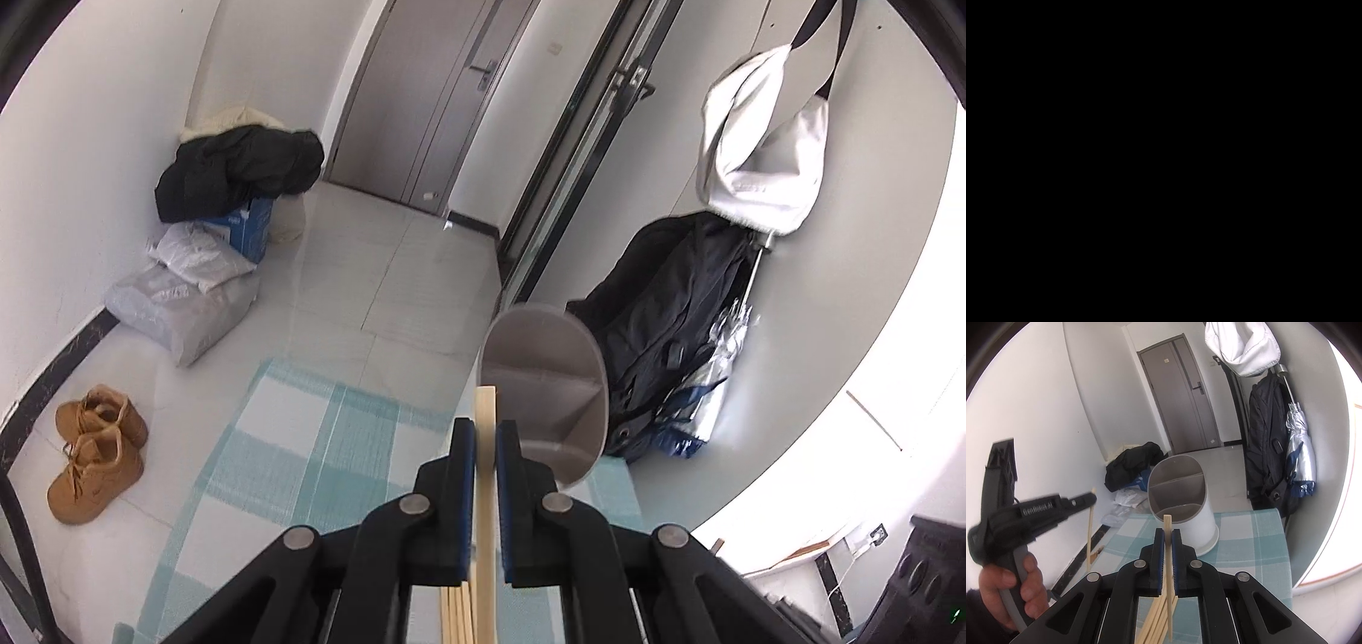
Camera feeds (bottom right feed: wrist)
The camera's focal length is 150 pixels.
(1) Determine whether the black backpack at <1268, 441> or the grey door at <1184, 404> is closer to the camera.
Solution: Going with the black backpack.
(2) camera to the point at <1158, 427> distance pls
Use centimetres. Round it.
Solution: I'd estimate 236 centimetres.
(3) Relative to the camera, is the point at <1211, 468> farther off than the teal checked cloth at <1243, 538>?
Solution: yes
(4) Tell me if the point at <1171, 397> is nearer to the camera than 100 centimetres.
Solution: no
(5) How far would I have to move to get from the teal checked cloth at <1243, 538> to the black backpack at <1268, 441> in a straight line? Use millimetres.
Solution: I get 243 millimetres.
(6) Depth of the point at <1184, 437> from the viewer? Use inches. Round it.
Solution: Around 95 inches.
